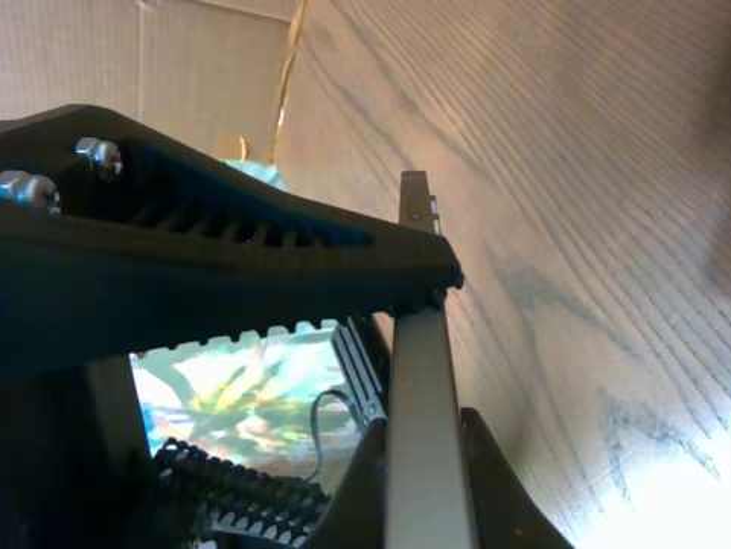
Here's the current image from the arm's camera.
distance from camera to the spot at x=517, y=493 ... 6.6 centimeters
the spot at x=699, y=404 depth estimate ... 20.4 centimeters
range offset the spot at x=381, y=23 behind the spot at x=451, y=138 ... 8.9 centimeters
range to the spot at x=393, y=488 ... 6.6 centimeters
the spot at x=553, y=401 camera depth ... 28.0 centimeters
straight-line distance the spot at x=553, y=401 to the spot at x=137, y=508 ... 22.6 centimeters
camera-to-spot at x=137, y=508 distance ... 12.9 centimeters
